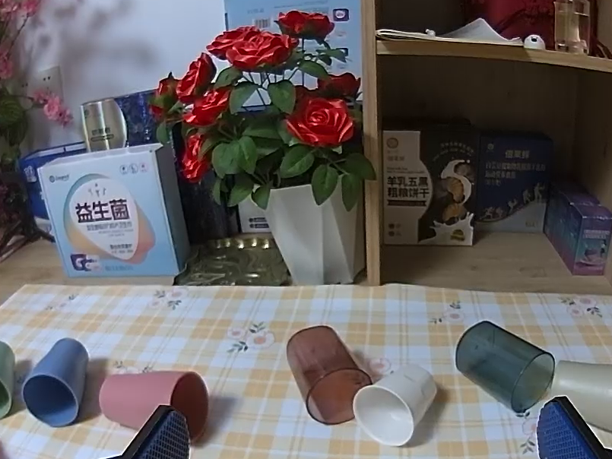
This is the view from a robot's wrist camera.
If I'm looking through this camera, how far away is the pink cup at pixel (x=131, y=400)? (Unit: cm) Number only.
41.3
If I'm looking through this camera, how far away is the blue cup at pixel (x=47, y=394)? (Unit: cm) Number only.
45.7
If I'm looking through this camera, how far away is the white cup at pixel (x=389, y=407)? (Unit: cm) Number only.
43.7
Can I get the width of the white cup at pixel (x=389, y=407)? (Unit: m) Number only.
0.057
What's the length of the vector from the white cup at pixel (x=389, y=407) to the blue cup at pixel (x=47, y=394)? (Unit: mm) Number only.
397
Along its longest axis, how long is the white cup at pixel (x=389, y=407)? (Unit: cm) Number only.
8.1
